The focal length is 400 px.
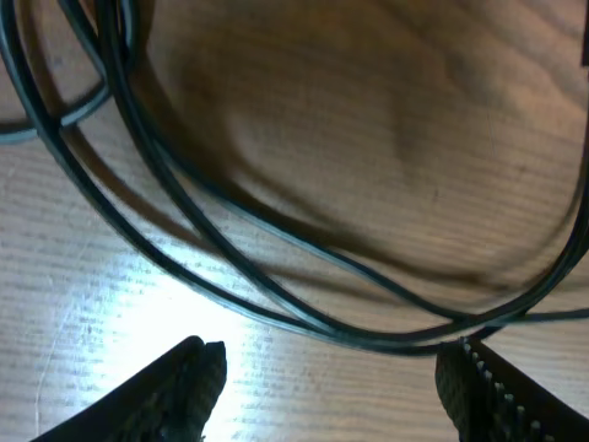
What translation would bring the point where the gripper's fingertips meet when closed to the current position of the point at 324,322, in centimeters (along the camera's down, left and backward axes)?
(0.4, -0.3, -5.5)

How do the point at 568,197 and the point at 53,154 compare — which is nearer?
the point at 53,154

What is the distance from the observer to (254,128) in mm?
127

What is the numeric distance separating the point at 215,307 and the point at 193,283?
1.3 cm

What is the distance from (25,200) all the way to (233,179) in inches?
2.36

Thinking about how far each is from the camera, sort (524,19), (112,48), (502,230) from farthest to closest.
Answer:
(502,230), (524,19), (112,48)

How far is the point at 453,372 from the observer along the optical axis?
0.307 feet

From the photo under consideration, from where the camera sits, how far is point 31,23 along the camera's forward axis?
109 mm

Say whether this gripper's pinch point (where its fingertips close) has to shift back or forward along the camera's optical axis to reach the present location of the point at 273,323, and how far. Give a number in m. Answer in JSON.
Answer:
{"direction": "forward", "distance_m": 0.054}

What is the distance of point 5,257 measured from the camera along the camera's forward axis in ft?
0.42

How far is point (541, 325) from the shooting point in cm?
17.9

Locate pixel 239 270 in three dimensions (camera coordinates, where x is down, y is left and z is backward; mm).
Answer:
(17, 18, -139)

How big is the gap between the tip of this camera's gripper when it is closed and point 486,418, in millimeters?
36

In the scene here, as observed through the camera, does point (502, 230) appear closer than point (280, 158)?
No

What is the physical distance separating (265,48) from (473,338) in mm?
146

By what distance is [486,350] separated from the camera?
0.268 ft

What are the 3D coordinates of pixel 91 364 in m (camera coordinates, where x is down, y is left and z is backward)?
(0.050, 0.070, -0.144)

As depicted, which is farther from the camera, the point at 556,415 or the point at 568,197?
the point at 568,197

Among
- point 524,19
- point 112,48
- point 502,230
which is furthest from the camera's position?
point 502,230

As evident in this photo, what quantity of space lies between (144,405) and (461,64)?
134 millimetres

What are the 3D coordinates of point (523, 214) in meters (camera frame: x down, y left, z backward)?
(-0.003, -0.094, -0.156)

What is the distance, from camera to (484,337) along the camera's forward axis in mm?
171

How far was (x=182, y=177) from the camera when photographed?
12.8cm

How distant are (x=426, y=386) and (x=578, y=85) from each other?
14.1 centimetres

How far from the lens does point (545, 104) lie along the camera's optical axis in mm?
142

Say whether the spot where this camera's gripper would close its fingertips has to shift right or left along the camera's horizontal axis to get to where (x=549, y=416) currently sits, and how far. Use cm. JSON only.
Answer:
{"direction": "right", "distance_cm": 3.2}
